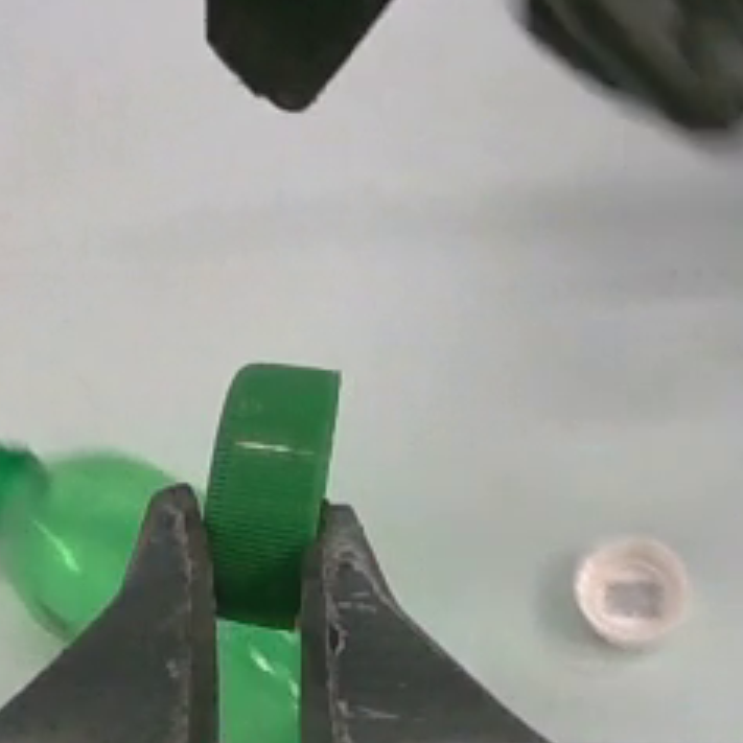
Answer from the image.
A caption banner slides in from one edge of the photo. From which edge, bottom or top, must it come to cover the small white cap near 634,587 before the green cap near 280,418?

bottom

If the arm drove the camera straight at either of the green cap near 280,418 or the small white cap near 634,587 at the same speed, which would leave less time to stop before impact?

the green cap

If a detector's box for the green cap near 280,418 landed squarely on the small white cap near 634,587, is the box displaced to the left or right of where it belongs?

right

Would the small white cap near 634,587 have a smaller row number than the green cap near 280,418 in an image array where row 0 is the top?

no

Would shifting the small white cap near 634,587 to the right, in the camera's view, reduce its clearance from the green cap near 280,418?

no

